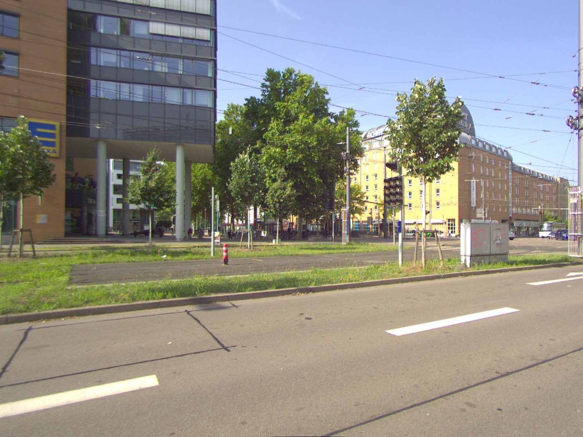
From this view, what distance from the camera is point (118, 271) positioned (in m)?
12.2

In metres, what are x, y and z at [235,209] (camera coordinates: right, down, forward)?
(-10.15, -1.60, 66.30)

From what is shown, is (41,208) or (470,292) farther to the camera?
(41,208)

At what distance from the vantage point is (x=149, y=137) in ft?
123

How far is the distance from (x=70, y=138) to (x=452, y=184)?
69076mm

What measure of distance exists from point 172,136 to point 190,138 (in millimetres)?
1752

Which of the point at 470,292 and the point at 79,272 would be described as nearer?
the point at 470,292

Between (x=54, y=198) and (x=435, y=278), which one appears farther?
(x=54, y=198)

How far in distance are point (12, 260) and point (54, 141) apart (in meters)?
20.9

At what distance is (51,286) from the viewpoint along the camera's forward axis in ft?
27.9

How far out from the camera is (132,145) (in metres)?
40.5

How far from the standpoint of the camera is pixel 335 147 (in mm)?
41540

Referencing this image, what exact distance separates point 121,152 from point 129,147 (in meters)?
3.27

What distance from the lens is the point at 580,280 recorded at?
8959mm

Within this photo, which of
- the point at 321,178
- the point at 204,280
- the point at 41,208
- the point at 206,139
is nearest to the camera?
the point at 204,280

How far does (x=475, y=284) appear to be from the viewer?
819cm

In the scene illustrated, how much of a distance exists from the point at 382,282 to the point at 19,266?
1306 centimetres

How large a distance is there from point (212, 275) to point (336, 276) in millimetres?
4040

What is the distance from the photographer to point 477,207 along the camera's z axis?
75337mm

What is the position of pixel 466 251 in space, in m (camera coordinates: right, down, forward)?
(5.97, 1.06, 11.95)

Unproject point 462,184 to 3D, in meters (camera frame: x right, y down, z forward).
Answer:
(37.71, -7.12, 77.40)

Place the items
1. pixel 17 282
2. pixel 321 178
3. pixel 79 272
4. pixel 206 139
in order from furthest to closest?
pixel 321 178
pixel 206 139
pixel 79 272
pixel 17 282

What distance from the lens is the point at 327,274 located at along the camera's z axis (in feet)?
32.7
